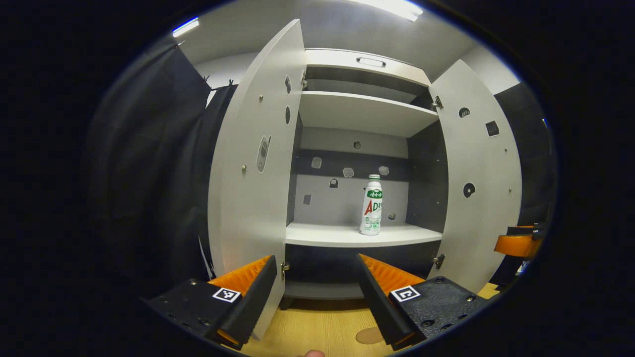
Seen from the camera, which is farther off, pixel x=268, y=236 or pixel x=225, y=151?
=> pixel x=268, y=236
